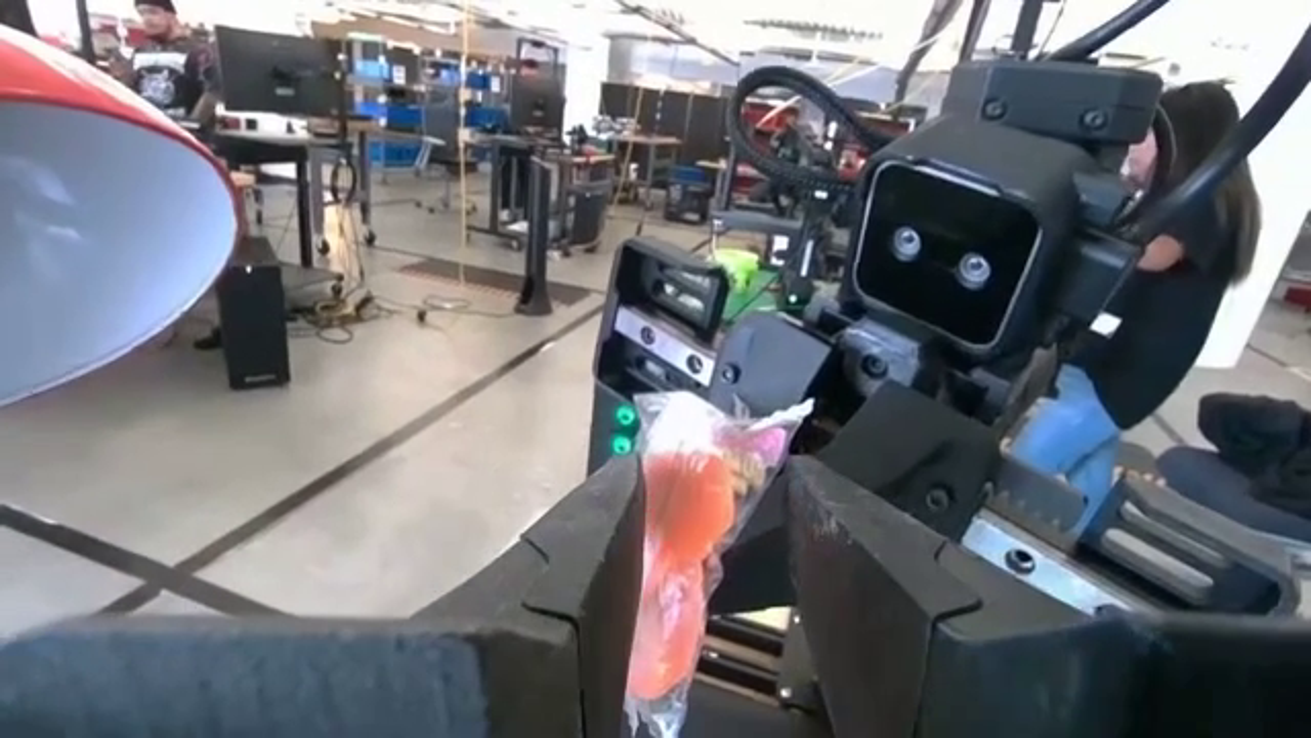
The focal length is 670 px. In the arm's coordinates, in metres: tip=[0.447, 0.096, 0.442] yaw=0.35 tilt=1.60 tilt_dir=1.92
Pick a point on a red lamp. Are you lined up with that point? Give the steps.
Red lamp: at (115, 187)
Spot straight below the gripper: (720, 489)
Offset right in the image: about -0.150 m
Offset up in the image: about 0.071 m
Image right, in the arm's axes = (cos(yaw), sin(yaw)) = (cos(0.35), sin(0.35)) = (0.939, 0.343)
Image up, in the arm's axes = (-sin(yaw), cos(yaw)) = (-0.343, 0.939)
Move = offset right * image right + offset up * image up = -0.150 * (0.939, 0.343) + 0.071 * (-0.343, 0.939) = (-0.165, 0.015) m
New position = tip + move = (0.447, 0.096) + (-0.165, 0.015) = (0.282, 0.111) m
Length of the move = sqrt((-0.165)^2 + 0.015^2) = 0.166 m
Lined up (within 0.02 m)? 0.166 >= 0.02, so no
